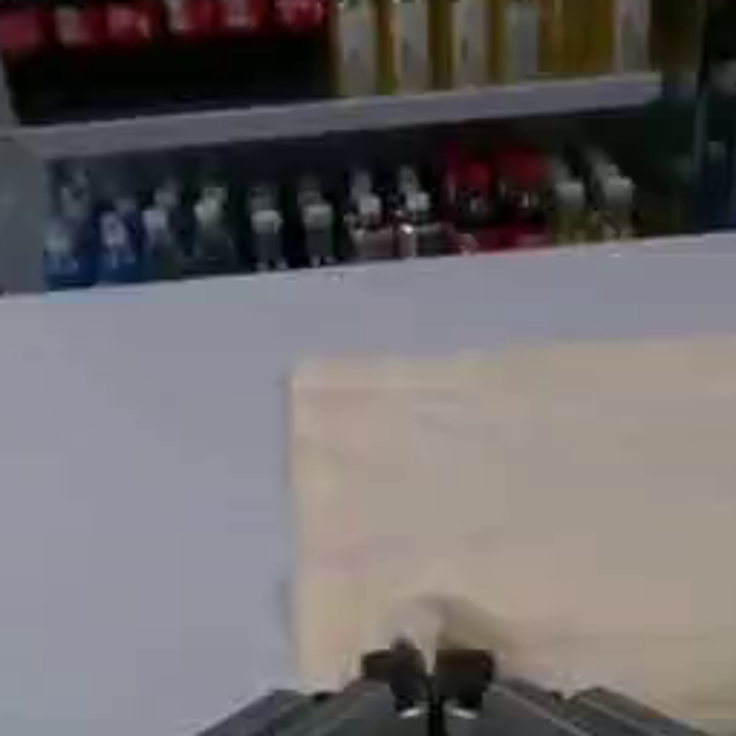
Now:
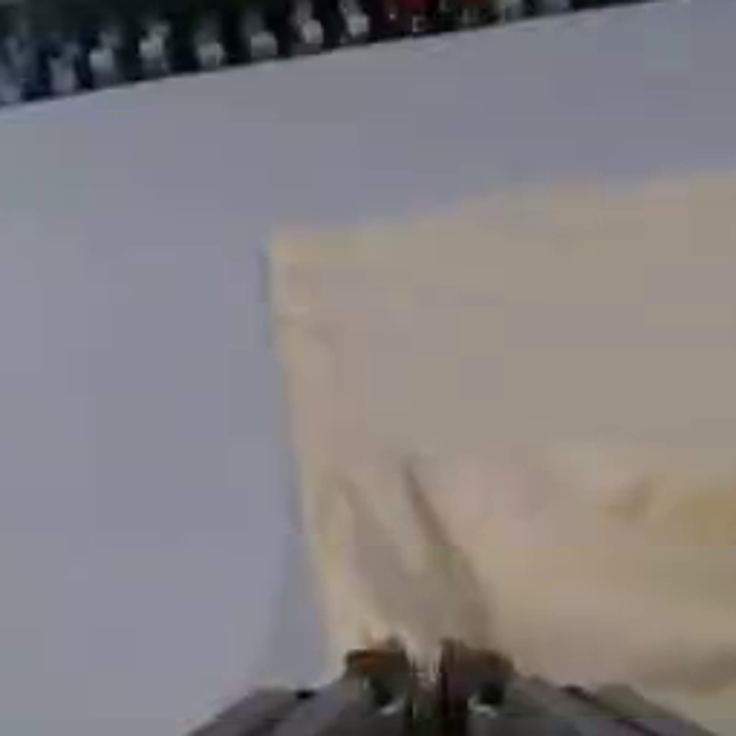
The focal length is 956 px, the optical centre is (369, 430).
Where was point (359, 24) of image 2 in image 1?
[418, 200]
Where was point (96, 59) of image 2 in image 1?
[150, 216]
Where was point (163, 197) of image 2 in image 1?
[222, 418]
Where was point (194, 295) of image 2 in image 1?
[257, 560]
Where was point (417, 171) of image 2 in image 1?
[520, 413]
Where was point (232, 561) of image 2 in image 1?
out of view
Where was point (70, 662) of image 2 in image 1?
out of view
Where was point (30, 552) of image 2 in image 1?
out of view
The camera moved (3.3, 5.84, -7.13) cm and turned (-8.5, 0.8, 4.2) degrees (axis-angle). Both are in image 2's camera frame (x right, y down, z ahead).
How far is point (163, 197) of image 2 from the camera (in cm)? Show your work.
Same point in image 1: (222, 418)
Lens distortion: small
Without the rotation = (222, 418) rotated by (8.5, -0.8, -4.2) degrees = (201, 286)
Disparity in y = 286 - 197 = 89 px
Pixels from centre = 286 - 430 = -144 px
Depth = (focal length * move down - pixels from centre * move ahead) / disparity = (956 * 5.84 - (-144) * (-7.13)) / 89 = (5583.04 - 1026.72) / 89 = 4556.32 / 89 = 51.2 cm
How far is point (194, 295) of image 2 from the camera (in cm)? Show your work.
Same point in image 1: (257, 560)
Lens distortion: small
Without the rotation = (257, 560) rotated by (8.5, -0.8, -4.2) degrees = (249, 426)
Disparity in y = 426 - 295 = 131 px
Pixels from centre = 426 - 430 = -4 px
Depth = (focal length * move down - pixels from centre * move ahead) / disparity = (956 * 5.84 - (-4) * (-7.13)) / 131 = (5583.04 - 28.52) / 131 = 5554.52 / 131 = 42.4 cm
